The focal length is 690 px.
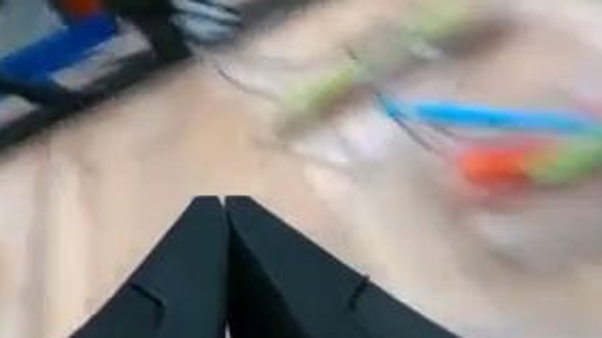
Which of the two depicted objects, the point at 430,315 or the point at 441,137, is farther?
the point at 441,137

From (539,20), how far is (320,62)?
7.76 inches

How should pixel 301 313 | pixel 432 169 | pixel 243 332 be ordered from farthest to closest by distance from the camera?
pixel 432 169 → pixel 243 332 → pixel 301 313

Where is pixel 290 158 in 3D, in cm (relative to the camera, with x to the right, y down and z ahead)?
(-1.1, -0.9, 58.9)

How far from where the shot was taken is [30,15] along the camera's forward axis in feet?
9.385

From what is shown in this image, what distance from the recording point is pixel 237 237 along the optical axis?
0.293ft

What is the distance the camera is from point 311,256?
8.4 centimetres

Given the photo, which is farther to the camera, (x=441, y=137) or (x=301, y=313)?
(x=441, y=137)

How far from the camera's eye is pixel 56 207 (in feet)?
2.153

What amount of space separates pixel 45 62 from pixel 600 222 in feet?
8.025

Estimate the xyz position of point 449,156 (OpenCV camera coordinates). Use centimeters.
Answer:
(10.1, -1.0, 52.0)

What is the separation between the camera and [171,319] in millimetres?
66

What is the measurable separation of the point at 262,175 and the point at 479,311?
225 millimetres

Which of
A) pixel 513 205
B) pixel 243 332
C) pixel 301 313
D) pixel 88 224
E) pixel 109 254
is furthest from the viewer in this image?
pixel 88 224

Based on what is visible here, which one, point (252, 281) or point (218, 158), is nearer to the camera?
point (252, 281)

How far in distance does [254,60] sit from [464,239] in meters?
0.373

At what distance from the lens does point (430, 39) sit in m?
0.634

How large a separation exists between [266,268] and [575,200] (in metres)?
0.408

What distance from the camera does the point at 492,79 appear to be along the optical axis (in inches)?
22.80

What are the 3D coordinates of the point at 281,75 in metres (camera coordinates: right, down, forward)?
(-0.021, -0.095, 0.707)

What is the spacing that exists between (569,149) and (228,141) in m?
0.315

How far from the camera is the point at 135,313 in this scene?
66 mm

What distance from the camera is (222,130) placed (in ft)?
2.179
